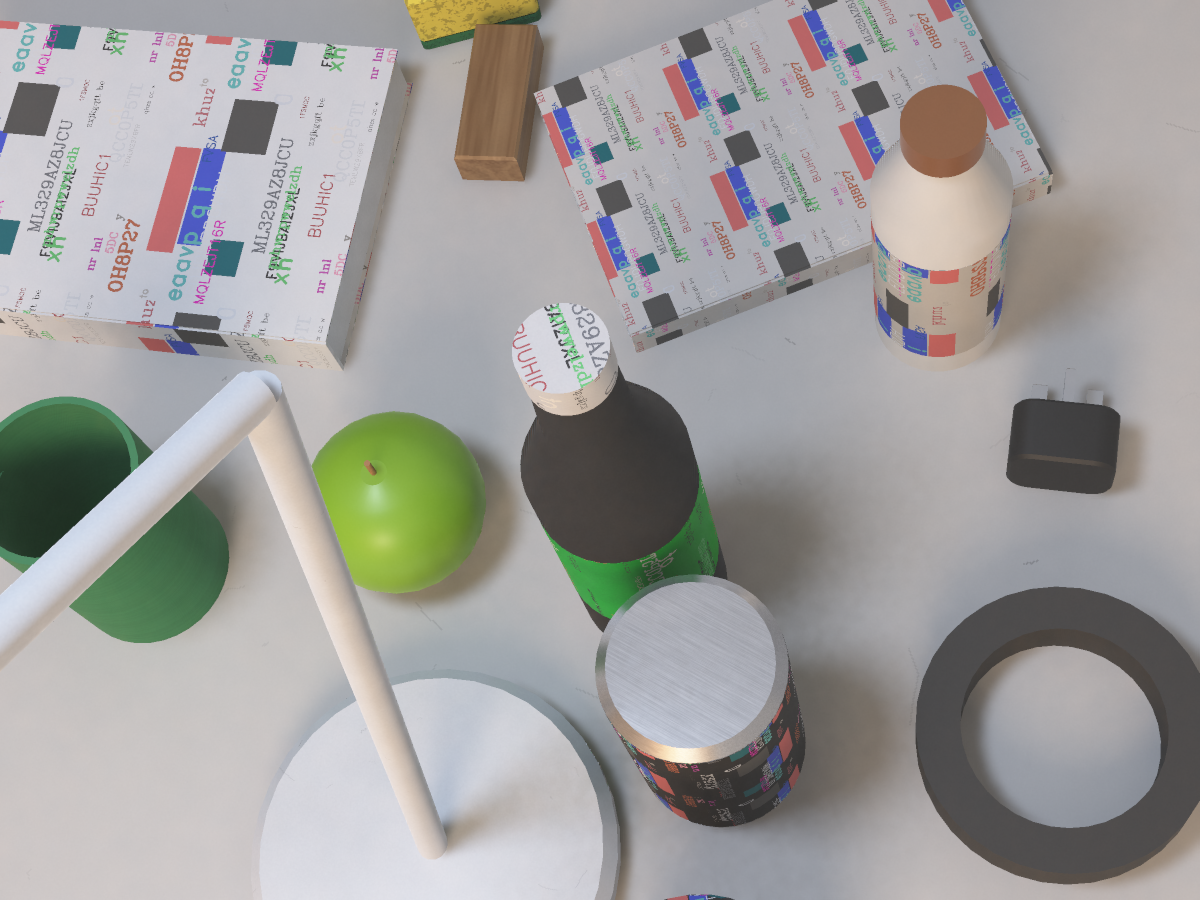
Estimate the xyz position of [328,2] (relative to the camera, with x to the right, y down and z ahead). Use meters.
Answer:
(-0.130, -0.214, 0.925)

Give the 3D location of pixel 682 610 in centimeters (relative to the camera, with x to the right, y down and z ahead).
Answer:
(2.8, 5.5, 65.9)

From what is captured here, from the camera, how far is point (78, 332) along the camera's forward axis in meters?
0.863

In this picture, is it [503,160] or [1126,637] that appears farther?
[503,160]

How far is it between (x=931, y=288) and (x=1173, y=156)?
0.537 ft

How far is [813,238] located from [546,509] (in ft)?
0.741

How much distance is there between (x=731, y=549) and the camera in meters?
0.793

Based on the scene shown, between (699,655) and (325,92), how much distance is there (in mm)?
354

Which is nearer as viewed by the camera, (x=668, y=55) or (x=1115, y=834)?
(x=1115, y=834)

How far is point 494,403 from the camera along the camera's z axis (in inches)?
32.81

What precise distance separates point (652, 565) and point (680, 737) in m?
0.070

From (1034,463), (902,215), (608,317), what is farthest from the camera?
(608,317)

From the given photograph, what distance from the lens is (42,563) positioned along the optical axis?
0.421m

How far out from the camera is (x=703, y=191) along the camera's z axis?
0.836 m

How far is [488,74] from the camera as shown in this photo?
0.871 meters

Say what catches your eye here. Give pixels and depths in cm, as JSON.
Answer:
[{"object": "charger", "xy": [1063, 441], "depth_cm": 75.3}]

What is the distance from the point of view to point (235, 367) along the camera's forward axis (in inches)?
33.81

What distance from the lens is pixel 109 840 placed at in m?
0.787
